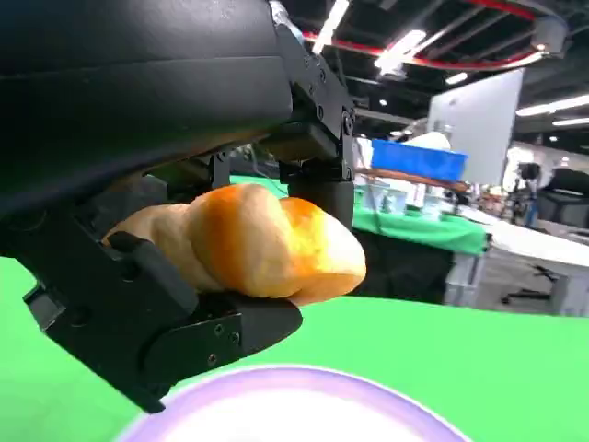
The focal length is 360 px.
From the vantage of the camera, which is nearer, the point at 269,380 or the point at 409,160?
the point at 269,380

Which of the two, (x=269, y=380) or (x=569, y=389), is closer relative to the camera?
(x=269, y=380)

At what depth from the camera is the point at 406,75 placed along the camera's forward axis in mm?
5746

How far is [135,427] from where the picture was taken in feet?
0.582

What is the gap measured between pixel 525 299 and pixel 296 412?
3149 mm

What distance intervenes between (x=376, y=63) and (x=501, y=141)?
5.299m

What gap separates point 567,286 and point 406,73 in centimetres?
551.3

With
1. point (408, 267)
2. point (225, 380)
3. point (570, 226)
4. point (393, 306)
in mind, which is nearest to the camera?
point (225, 380)

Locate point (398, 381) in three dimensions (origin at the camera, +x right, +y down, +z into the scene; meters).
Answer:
(0.084, 0.136, 0.306)

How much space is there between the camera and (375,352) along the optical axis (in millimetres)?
355

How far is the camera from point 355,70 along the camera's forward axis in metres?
5.879

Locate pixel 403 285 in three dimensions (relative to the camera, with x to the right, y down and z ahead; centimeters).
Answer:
(23.7, 14.6, 82.7)

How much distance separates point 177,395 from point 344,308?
0.281 metres

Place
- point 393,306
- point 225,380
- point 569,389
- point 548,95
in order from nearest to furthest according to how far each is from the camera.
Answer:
point 225,380, point 569,389, point 393,306, point 548,95

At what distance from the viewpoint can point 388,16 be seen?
16.042ft

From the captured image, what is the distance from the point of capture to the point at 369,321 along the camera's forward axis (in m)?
0.428

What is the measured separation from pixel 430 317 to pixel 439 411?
21.5cm

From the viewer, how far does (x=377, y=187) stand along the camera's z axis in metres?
0.840

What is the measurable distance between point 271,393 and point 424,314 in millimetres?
311

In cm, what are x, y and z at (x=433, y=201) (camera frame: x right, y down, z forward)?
(32.7, -5.2, 88.7)

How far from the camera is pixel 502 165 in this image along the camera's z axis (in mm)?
1075

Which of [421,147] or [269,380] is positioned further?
[421,147]

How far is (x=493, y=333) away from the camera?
45.0 cm
